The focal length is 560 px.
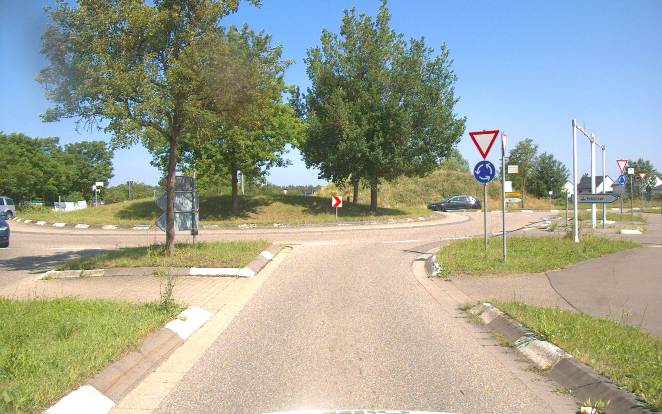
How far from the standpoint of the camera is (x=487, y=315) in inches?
294

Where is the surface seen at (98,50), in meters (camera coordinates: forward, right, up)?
(10.27, -4.39, 2.69)

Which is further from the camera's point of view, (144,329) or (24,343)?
(144,329)

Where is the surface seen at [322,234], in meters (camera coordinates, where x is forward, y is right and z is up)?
(22.06, -0.54, -1.18)

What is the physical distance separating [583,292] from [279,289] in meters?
5.41

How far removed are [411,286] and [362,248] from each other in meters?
6.95

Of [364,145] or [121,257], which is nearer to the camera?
[121,257]

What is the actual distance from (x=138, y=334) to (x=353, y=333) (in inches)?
97.4

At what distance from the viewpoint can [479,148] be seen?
15.0 m

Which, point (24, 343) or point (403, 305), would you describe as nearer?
point (24, 343)

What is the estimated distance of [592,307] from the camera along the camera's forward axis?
8.64 metres

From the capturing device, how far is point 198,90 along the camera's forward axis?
11657mm

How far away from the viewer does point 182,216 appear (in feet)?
49.9

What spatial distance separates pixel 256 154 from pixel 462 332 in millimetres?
20237

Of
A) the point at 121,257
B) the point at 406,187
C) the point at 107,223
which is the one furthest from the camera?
the point at 406,187

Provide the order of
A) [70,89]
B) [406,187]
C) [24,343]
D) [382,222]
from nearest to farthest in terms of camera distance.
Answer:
[24,343], [70,89], [382,222], [406,187]

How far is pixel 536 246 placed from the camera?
53.6 feet

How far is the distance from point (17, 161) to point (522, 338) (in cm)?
5669

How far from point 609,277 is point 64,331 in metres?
10.4

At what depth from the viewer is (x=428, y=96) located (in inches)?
1172

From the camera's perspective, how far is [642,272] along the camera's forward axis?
481 inches

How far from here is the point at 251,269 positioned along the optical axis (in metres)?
11.6

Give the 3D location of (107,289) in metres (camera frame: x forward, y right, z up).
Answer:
(9.26, -3.80, -1.36)
